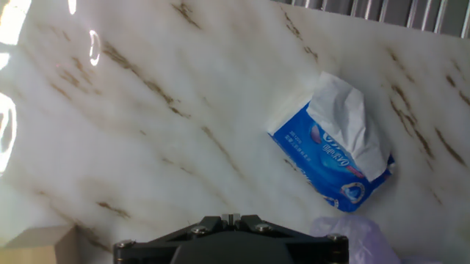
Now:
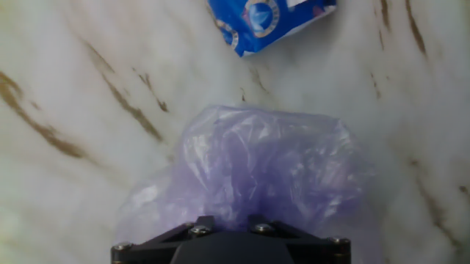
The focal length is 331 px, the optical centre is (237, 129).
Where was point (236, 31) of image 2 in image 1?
[336, 198]
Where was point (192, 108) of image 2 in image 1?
hidden
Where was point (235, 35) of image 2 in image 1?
[335, 201]
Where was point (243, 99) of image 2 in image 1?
hidden
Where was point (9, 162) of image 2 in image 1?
out of view
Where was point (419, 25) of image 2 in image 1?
[453, 148]
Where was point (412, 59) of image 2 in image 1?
[455, 172]
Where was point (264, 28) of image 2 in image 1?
[357, 198]
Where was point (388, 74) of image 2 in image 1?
[441, 186]
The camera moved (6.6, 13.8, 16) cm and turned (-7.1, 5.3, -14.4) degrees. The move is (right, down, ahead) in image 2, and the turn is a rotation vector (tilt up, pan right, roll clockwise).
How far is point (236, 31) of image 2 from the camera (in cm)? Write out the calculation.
In image 1: (336, 198)
Lens distortion: small
With the camera's turn undone = (336, 198) rotated by (7.1, -5.3, 14.4) degrees = (288, 173)
Disparity in y = 173 - 31 = 142 px
Pixels from centre = 173 - 129 = 44 px
Depth = (focal length × move down - pixels from centre × move ahead) / disparity = (331 × 13.8 - 44 × 16) / 142 = (4567.8 - 704) / 142 = 3863.8 / 142 = 27.2 cm
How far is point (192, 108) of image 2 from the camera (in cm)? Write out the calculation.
In image 1: hidden, so can't triangulate
Depth ≈ 31.0 cm
